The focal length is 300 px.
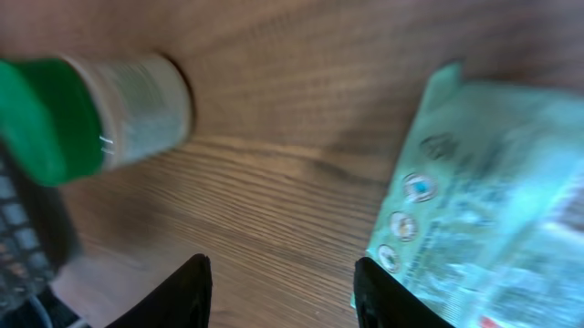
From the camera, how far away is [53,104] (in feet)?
0.441

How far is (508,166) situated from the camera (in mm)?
107

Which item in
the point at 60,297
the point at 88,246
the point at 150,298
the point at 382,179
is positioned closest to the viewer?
the point at 150,298

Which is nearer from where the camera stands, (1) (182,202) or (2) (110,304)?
(1) (182,202)

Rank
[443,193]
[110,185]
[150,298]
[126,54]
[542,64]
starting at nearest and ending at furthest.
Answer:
1. [150,298]
2. [542,64]
3. [443,193]
4. [126,54]
5. [110,185]

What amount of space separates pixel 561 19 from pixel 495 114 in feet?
0.109

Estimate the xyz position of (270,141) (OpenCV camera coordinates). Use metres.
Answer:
(-0.011, -0.012, 0.175)

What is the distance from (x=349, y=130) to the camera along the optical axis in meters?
0.146

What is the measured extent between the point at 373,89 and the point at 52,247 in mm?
476

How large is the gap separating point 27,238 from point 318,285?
1.316 feet

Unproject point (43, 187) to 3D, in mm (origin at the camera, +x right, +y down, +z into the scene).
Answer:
(-334, 33, 398)

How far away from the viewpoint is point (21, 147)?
0.507 feet

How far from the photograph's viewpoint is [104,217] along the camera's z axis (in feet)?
1.146

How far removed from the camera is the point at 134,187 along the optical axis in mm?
284

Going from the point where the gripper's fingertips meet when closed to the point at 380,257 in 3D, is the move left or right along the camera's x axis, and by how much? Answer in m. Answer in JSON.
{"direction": "right", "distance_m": 0.048}

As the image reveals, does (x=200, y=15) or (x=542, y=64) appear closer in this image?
(x=542, y=64)

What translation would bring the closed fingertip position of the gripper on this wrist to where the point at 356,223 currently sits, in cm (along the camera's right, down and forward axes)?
(3.7, -0.1, 6.7)

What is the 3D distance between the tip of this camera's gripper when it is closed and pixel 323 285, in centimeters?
10.8

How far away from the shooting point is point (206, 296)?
82 mm

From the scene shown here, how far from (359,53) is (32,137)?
0.528 ft

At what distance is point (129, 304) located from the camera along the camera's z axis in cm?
40.5

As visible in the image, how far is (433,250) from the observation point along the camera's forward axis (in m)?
0.133

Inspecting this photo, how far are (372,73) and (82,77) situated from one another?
0.141 m

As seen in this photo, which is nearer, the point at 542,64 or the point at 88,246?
the point at 542,64

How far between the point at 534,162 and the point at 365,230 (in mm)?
81

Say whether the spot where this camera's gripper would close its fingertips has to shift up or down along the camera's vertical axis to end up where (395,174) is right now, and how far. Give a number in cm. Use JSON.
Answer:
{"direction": "up", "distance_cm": 2.9}

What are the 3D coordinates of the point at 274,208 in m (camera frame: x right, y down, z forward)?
(-0.010, 0.030, 0.192)
